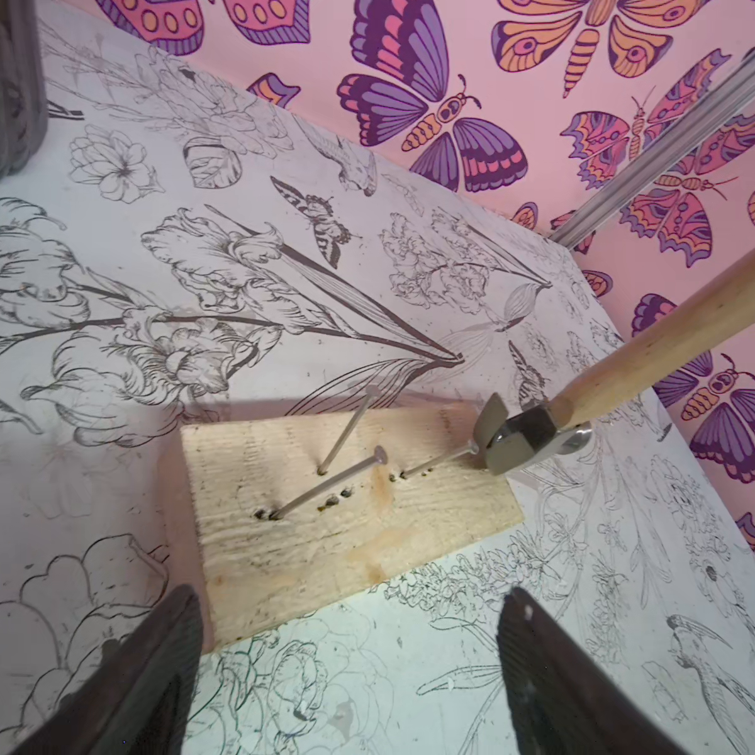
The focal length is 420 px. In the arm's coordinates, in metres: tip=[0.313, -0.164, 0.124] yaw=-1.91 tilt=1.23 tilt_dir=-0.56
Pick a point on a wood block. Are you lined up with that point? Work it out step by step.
Wood block: pixel (279, 570)
Spot straight below the gripper: (233, 657)
Gap right in the image: about 0.013 m
Gap up in the image: about 0.028 m
Image right, in the arm's axes = (cos(yaw), sin(yaw)) = (cos(-1.91), sin(-1.91)) = (-0.333, -0.943)
Image up, in the arm's axes = (-sin(yaw), cos(yaw)) = (0.943, -0.333)
Move = gap right * image right + gap up * image up = 0.013 * (-0.333, -0.943) + 0.028 * (0.943, -0.333) = (0.022, -0.022) m
Target = tip + move = (0.313, -0.164) + (0.022, -0.022) = (0.335, -0.186) m
Distance to move = sqrt(0.022^2 + (-0.022)^2) = 0.031 m
Lined up (within 0.02 m)? 0.031 >= 0.02, so no
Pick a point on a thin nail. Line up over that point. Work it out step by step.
Thin nail: pixel (341, 478)
Spot straight below the gripper: (233, 657)
Gap right in the image: about 0.028 m
Gap up in the image: about 0.060 m
Image right, in the arm's axes = (cos(yaw), sin(yaw)) = (cos(-1.91), sin(-1.91)) = (-0.333, -0.943)
Image up, in the arm's axes = (-sin(yaw), cos(yaw)) = (0.943, -0.333)
Move = gap right * image right + gap up * image up = 0.028 * (-0.333, -0.943) + 0.060 * (0.943, -0.333) = (0.047, -0.046) m
Target = tip + move = (0.313, -0.164) + (0.047, -0.046) = (0.360, -0.210) m
Distance to move = sqrt(0.047^2 + (-0.046)^2) = 0.066 m
Lined up before moving (within 0.02 m)? 0.066 >= 0.02, so no
